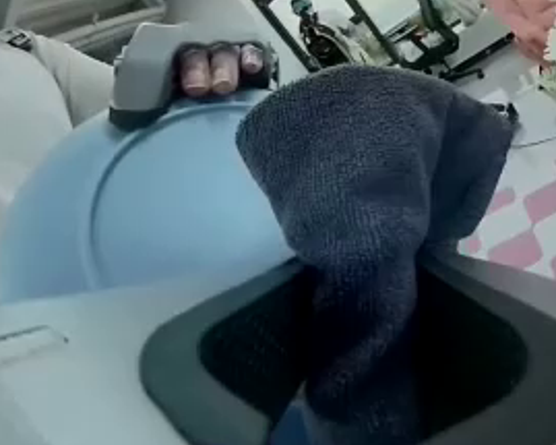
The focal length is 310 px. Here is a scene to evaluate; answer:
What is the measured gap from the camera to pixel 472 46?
2.177 m

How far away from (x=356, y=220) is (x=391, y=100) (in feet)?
0.120

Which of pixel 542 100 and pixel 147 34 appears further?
pixel 542 100

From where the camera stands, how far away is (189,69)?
16.6cm

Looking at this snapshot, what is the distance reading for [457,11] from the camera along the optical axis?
2078mm

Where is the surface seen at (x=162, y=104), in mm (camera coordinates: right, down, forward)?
(-61, -55, 154)

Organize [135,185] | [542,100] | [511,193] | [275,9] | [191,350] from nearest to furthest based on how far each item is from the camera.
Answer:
[191,350] < [135,185] < [511,193] < [542,100] < [275,9]

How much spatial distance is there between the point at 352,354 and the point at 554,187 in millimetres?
539

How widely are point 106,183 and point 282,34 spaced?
3547 millimetres

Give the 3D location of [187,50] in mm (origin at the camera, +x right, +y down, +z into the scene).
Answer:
(-58, -94, 168)

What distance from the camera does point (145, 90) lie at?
0.152 m

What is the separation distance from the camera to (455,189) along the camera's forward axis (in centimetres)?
9.6

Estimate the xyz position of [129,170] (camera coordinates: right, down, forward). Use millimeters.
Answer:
(-68, -20, 145)

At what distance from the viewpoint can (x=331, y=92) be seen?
85mm

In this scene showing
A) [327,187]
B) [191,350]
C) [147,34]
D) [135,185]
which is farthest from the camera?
[147,34]

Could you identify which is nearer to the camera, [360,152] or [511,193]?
[360,152]

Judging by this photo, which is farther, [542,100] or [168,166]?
[542,100]

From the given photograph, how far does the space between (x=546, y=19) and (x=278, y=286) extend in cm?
196.5

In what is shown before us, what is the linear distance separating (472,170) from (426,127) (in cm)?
2.6

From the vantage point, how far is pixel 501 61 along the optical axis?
6.787 ft

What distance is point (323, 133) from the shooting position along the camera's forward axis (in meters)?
0.088

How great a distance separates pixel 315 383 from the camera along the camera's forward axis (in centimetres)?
10.9
